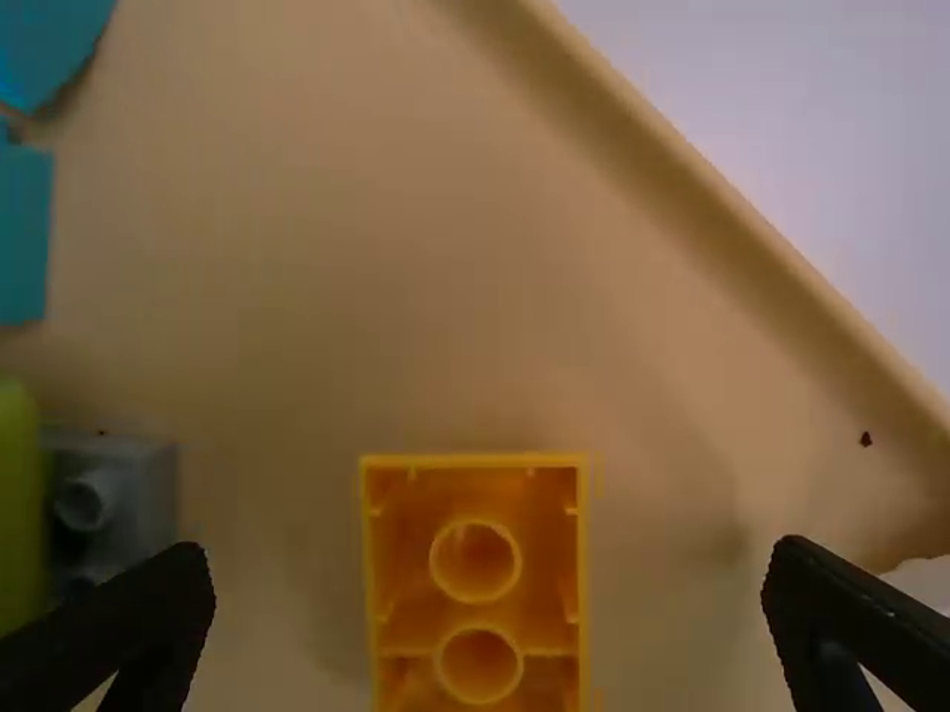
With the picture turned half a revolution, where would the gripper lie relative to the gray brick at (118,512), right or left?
Left.

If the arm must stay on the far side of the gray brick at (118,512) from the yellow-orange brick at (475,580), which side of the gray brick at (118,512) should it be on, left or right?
Left.

